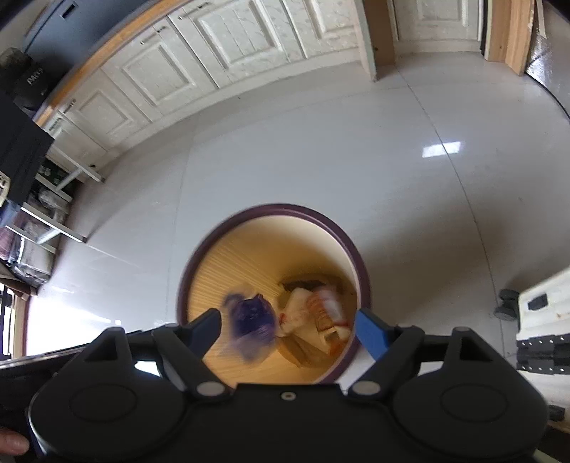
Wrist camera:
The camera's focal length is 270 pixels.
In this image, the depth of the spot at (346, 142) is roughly 648mm.
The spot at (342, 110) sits 696mm from the camera.
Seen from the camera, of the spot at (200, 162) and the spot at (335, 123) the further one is the spot at (200, 162).
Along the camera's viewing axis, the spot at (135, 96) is 800mm out.
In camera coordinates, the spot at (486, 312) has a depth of 405mm.
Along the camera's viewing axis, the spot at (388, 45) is 634mm out.
